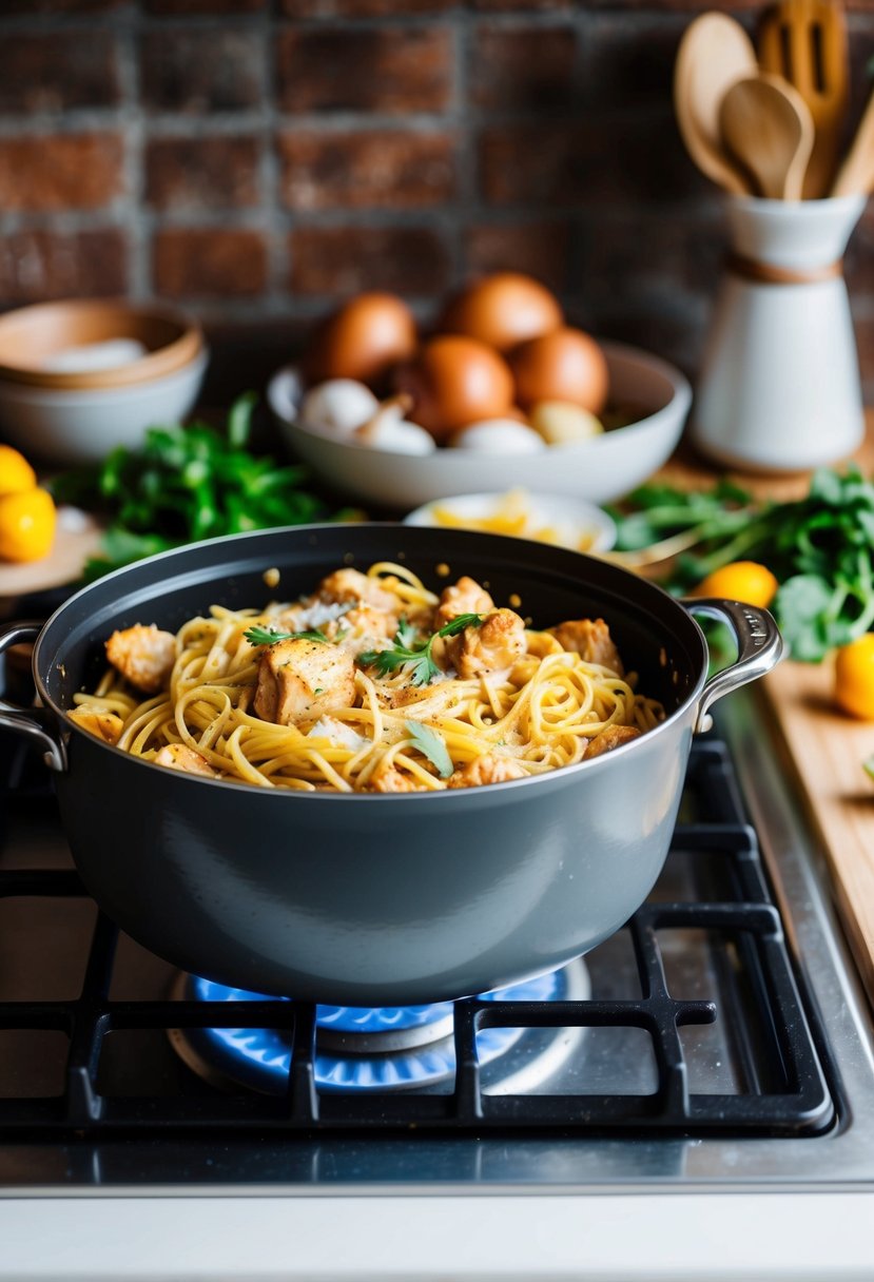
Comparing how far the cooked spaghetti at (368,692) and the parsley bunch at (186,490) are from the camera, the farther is the parsley bunch.
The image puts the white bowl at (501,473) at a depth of 1135 mm.
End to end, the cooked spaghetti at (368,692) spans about 250 mm.
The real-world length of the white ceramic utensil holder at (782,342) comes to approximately 154 mm.
